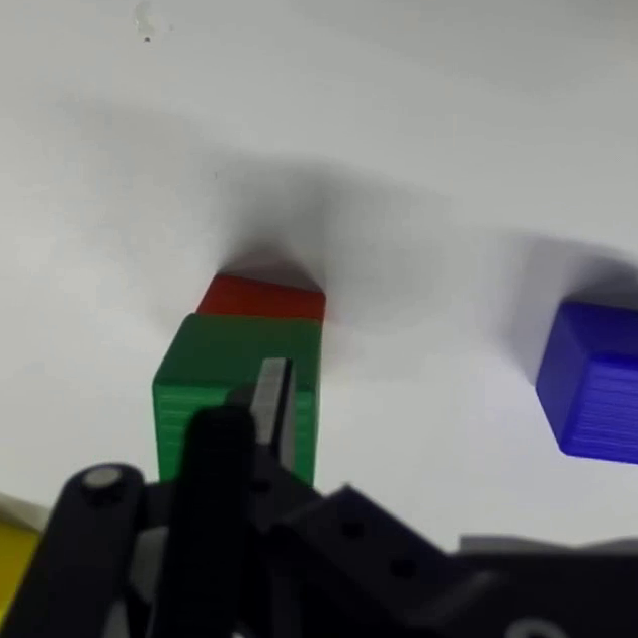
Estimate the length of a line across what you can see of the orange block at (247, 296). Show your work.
Real size ≈ 5.1 cm
Opposite edges: (205, 294), (325, 302)
Apparent size = √((325 − 205)² + (302 − 294)²) = 120 px
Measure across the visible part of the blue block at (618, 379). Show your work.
Real size ≈ 6.5 cm
Opposite edges: (608, 459), (628, 309)
Apparent size = √((628 − 608)² + (459 − 309)²) = 151 px
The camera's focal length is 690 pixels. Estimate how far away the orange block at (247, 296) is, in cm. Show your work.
Distance from the camera = focal length × real size / apparent size = 690 × 5.1 / 120 = 29.3 cm
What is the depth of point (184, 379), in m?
0.212
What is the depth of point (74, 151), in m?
0.282
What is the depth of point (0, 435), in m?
0.342
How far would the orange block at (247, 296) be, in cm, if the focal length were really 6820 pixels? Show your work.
Distance from the camera = focal length × real size / apparent size = 6820 × 5.1 / 120 = 289.9 cm
